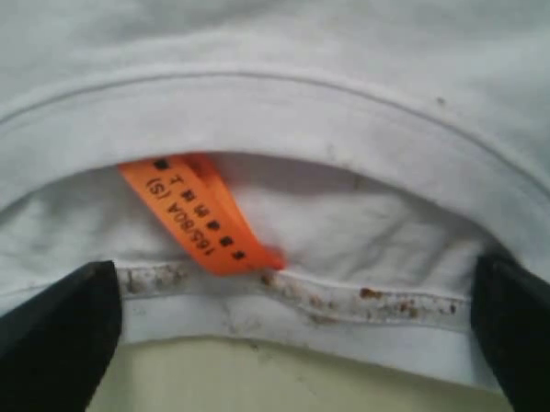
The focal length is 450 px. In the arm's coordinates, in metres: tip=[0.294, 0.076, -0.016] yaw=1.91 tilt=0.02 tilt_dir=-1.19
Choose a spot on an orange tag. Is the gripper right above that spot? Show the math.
Orange tag: at (198, 213)
Where the gripper would land: (298, 291)
Error right in the picture: about -0.024 m
Error up in the picture: about 0.024 m
Picture right, in the arm's axes = (cos(yaw), sin(yaw)) = (cos(1.91), sin(1.91)) = (-0.333, 0.943)
Picture up, in the arm's axes = (-sin(yaw), cos(yaw)) = (-0.943, -0.333)
Move = error right * picture right + error up * picture up = -0.024 * (-0.333, 0.943) + 0.024 * (-0.943, -0.333) = (-0.015, -0.031) m
Goal = tip + move = (0.294, 0.076) + (-0.015, -0.031) = (0.279, 0.045) m
Length of the move = sqrt((-0.015)^2 + (-0.031)^2) = 0.034 m
Lined up (within 0.02 m)? 0.034 >= 0.02, so no
